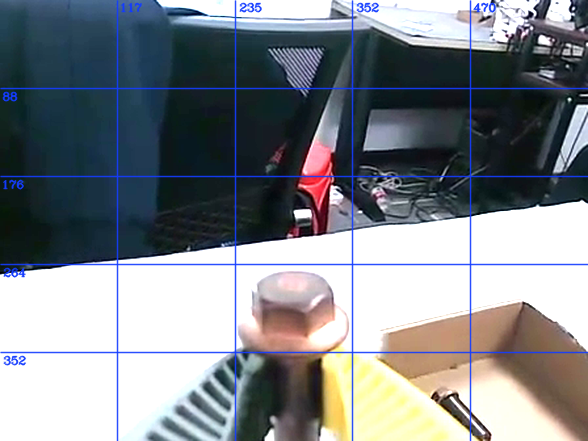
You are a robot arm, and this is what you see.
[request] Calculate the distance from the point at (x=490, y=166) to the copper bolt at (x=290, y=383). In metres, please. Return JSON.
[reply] {"estimate_m": 2.06}
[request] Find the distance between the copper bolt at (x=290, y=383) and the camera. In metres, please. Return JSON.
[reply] {"estimate_m": 0.12}
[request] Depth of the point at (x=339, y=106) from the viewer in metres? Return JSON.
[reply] {"estimate_m": 1.94}
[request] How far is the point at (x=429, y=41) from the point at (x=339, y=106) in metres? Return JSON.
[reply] {"estimate_m": 0.35}
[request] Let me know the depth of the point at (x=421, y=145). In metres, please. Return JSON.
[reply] {"estimate_m": 2.40}
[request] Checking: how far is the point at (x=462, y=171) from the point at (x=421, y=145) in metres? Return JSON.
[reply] {"estimate_m": 0.22}
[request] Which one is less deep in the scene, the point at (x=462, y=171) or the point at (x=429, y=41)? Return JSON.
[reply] {"estimate": "point at (x=429, y=41)"}
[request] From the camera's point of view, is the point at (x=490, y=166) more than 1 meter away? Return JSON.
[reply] {"estimate": true}
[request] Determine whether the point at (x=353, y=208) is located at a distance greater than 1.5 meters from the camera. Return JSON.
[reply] {"estimate": true}
